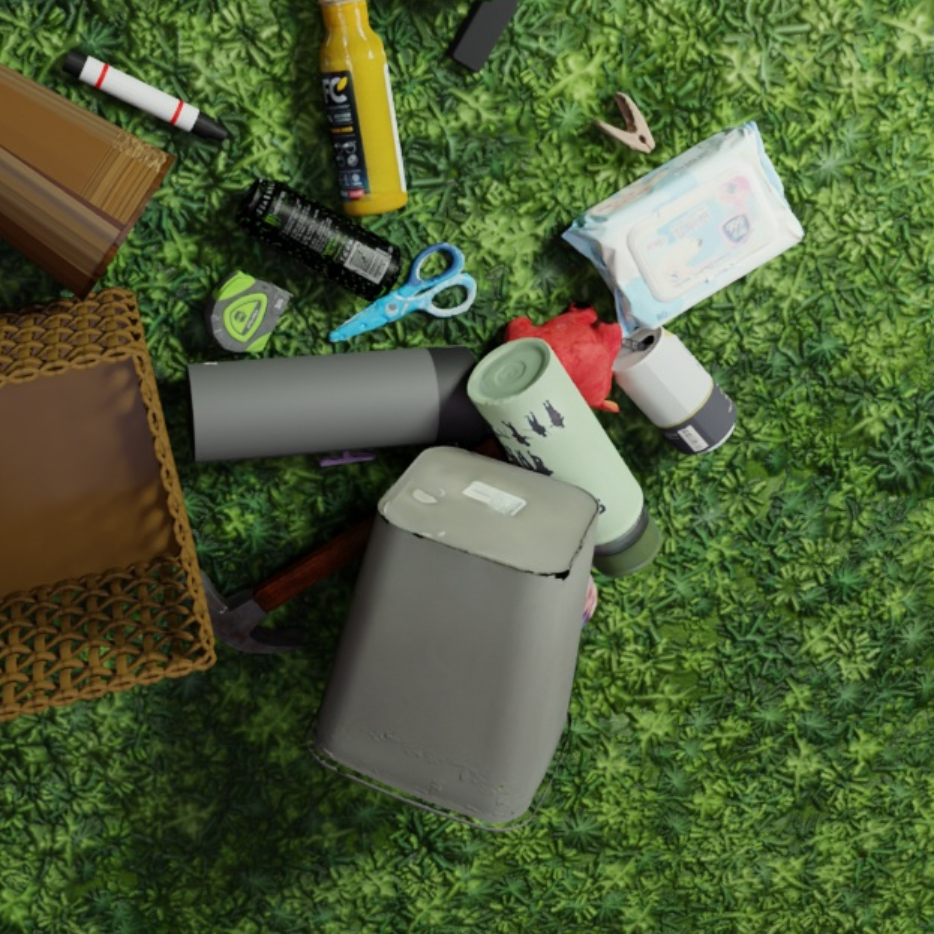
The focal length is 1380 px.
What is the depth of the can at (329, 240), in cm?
112.1
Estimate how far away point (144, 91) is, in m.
1.073
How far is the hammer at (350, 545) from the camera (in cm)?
118.9
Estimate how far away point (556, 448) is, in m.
1.107
